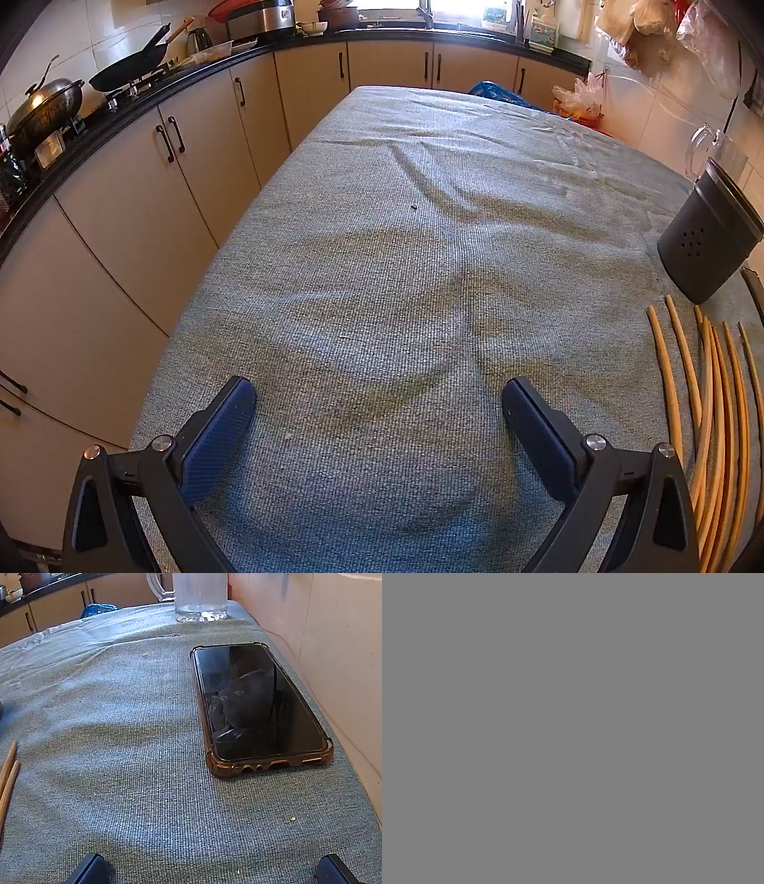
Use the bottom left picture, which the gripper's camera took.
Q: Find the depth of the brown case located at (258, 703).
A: 17.1 cm
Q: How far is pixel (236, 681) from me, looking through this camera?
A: 19.4 cm
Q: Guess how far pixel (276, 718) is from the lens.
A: 15.8 cm
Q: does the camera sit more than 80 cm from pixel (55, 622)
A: yes
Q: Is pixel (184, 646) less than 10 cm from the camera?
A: no
